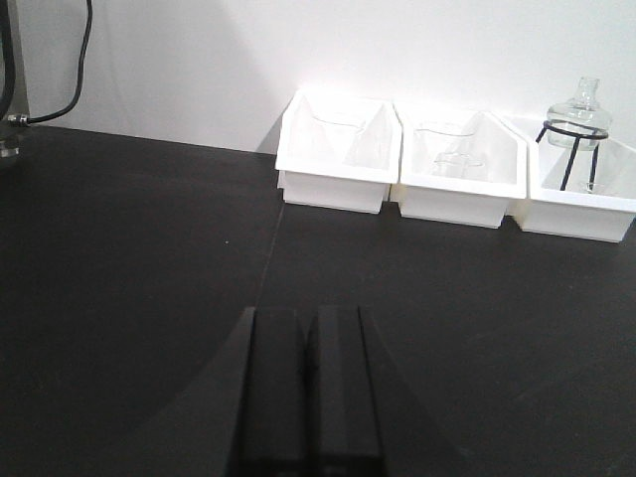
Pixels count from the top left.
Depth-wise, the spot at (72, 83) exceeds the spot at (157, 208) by 0.216 m.
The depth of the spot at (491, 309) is 0.475 m.
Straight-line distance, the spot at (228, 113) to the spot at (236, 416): 0.794 m.
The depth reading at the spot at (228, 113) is 0.832 m.
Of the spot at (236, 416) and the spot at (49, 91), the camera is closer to the spot at (236, 416).
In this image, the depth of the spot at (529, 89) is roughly 0.784 m.
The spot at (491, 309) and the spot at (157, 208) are 0.396 m apart.
